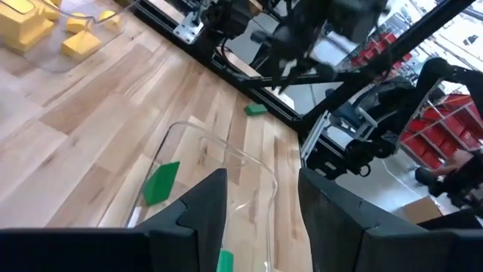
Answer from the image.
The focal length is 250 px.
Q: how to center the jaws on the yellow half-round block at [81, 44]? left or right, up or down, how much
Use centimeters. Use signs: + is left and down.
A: +27.1, -6.3
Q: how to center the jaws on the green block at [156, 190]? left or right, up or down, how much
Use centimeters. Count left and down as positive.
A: +12.2, +11.5
